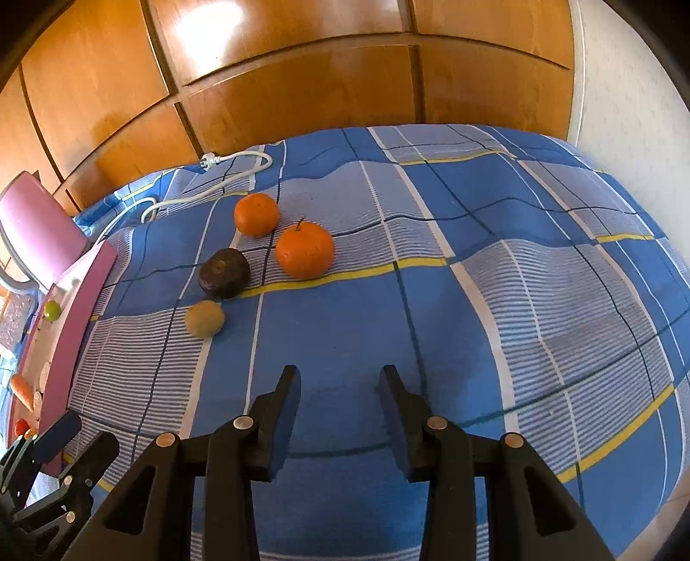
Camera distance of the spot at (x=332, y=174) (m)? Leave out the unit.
0.253
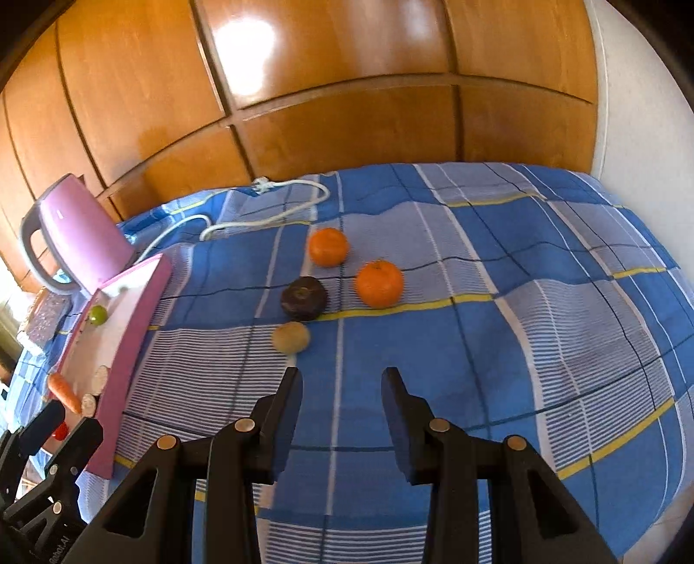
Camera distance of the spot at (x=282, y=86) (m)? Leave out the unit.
0.314
